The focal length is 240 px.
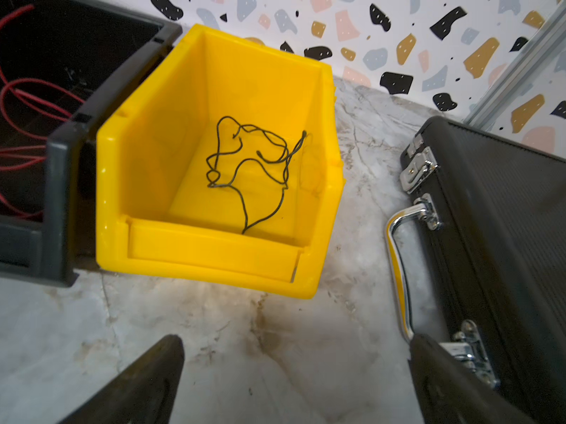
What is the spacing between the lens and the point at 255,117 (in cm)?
24.3

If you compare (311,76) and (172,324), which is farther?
(311,76)

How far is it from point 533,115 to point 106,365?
22.19 inches

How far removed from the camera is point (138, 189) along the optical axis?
13.9 centimetres

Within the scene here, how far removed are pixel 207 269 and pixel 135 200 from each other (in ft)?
0.178

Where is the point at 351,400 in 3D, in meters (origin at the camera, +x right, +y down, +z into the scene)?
(0.042, 0.106, 0.141)

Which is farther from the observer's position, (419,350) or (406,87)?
(406,87)

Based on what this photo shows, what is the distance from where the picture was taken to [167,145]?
163 millimetres

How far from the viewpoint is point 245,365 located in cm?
14.1

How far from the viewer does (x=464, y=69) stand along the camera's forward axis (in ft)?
1.224

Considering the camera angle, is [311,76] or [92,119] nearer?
[92,119]

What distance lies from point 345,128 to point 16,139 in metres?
0.308

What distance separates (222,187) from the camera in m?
0.207

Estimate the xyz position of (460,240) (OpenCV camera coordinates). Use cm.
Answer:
(13.4, 2.0, 17.1)

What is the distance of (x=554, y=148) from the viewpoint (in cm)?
30.7

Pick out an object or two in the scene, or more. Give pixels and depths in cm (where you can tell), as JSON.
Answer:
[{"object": "black cable", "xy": [220, 182]}, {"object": "yellow bin", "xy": [212, 253], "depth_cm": 13.3}]

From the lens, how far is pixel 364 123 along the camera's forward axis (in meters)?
0.319

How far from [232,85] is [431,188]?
203 millimetres
